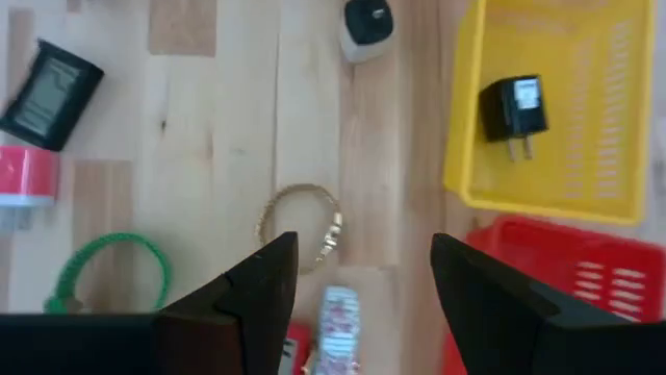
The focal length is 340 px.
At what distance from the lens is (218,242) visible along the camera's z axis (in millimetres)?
229

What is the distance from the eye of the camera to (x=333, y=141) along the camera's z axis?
0.789 ft

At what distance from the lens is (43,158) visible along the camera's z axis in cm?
20.7

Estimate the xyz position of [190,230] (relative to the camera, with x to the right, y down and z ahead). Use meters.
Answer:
(-0.096, 0.028, 0.227)

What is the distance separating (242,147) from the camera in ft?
0.768

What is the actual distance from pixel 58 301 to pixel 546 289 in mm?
229

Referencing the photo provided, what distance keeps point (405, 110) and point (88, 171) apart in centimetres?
22.1

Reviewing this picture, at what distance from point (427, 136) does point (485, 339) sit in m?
0.190

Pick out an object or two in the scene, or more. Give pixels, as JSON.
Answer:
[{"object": "gold ring", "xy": [303, 223]}]

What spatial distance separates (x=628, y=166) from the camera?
0.204 metres

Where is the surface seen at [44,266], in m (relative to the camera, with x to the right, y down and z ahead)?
(-0.187, 0.050, 0.217)

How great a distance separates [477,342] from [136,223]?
0.723ft

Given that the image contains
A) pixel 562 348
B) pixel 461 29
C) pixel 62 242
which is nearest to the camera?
pixel 562 348

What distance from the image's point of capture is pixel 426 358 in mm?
238

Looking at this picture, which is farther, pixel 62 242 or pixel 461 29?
pixel 461 29

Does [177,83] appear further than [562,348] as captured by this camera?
Yes

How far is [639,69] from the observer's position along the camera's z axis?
209 millimetres

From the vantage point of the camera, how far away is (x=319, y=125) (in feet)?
0.788
